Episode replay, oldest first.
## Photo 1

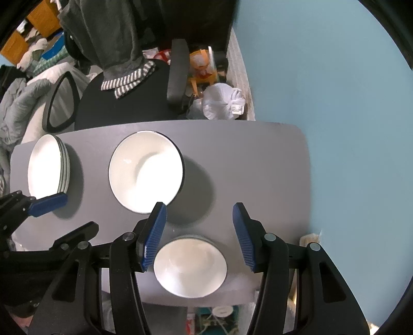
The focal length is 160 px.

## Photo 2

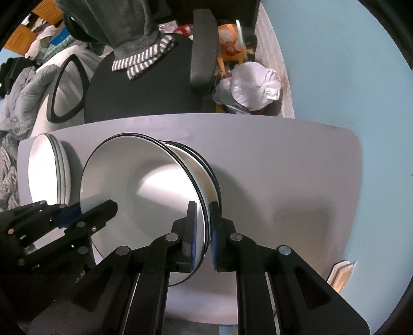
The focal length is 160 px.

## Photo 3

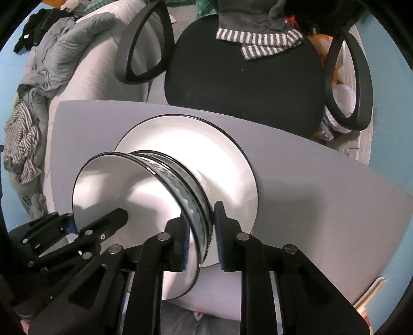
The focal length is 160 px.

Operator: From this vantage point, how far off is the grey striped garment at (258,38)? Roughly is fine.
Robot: 31 cm.
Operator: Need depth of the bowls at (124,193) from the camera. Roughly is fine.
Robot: 14 cm.
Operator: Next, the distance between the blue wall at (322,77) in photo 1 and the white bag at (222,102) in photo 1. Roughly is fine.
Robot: 47 cm.
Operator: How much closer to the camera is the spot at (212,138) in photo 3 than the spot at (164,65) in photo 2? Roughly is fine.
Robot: 27 cm.
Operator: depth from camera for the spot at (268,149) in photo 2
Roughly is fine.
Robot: 18 cm.
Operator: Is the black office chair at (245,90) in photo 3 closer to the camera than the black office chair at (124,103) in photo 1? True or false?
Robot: True.
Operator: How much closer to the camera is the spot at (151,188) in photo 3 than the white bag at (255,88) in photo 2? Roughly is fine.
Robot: 35 cm.
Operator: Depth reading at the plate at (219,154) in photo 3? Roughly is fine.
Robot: 15 cm.
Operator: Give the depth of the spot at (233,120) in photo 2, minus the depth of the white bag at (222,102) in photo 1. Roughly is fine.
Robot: -44 cm.
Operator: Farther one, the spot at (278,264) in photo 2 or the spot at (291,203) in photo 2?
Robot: The spot at (291,203) in photo 2.
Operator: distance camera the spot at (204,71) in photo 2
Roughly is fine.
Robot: 25 cm.
